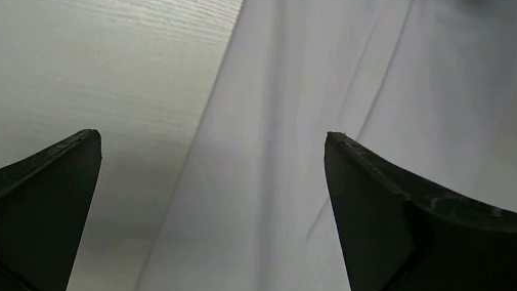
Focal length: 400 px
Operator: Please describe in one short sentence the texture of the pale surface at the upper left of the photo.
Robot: The surface bears fine, faint streaks running across it.
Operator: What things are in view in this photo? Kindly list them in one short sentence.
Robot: The view contains a pale streaked surface, a whitish sheet of material with folds, and two black gripper fingers.
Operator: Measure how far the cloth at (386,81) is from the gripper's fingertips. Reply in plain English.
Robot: About 0.200 m.
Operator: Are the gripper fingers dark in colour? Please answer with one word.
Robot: Yes
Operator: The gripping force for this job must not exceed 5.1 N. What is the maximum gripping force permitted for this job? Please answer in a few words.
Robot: 5.1 N
